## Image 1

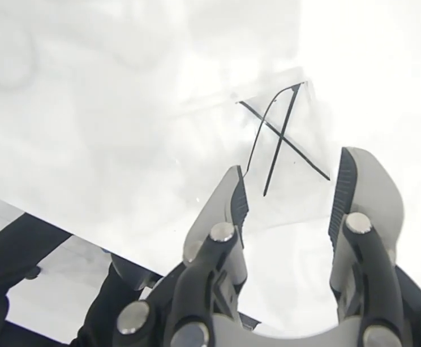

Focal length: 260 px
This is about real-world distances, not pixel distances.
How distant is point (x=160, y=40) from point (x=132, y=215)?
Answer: about 0.154 m
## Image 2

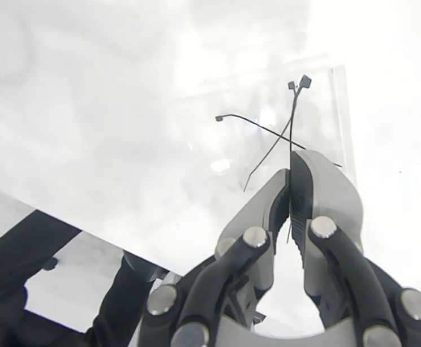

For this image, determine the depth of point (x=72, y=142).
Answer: about 0.237 m
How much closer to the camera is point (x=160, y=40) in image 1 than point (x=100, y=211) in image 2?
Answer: 0.091 m
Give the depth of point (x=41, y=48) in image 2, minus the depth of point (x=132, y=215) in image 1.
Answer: -0.057 m
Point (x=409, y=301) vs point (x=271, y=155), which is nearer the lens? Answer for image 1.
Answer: point (x=409, y=301)
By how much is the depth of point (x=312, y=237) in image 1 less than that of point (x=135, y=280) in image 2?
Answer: 0.751 m
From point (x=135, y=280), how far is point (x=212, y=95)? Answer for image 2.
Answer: about 0.920 m
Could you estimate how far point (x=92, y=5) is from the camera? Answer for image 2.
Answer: about 0.178 m
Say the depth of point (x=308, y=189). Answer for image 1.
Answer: about 0.196 m
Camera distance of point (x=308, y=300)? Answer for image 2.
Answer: about 0.261 m
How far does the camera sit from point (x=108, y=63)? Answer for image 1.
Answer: about 0.197 m
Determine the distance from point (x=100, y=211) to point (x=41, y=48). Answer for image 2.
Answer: about 0.133 m
